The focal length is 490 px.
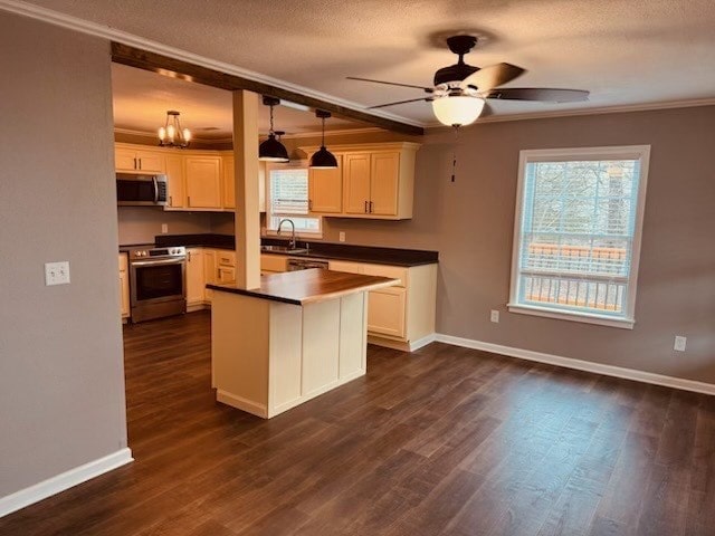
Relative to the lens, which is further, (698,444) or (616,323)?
(616,323)

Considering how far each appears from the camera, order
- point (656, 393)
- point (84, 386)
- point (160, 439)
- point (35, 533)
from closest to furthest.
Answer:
point (35, 533), point (84, 386), point (160, 439), point (656, 393)

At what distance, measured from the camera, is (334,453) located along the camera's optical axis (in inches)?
121

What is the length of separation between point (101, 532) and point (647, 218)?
4586 millimetres

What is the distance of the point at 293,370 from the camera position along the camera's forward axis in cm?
373

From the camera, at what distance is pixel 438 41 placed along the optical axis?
2754 millimetres

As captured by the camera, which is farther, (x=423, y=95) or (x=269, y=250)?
(x=269, y=250)

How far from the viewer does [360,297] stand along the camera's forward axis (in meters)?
4.33

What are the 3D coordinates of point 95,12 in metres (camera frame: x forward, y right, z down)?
(2.39, -1.28, -1.24)

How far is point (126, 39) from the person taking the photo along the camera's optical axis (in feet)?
8.90

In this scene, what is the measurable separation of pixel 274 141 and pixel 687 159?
3.48 metres

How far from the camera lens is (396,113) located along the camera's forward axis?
16.1 ft

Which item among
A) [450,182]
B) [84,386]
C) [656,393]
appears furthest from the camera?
[450,182]

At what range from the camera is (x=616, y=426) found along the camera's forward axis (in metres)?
3.55

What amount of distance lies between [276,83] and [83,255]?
1.88 metres

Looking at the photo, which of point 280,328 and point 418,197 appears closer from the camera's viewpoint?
point 280,328

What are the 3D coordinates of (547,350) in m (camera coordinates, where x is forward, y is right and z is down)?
(4.94, 1.92, 0.83)

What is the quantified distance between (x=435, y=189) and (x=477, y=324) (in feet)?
5.14

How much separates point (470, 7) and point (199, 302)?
5692 mm

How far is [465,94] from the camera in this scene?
245 centimetres

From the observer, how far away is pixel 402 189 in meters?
5.47

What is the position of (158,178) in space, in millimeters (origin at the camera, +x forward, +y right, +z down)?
(6316, -2569, -1159)

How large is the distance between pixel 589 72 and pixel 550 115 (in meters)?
1.44
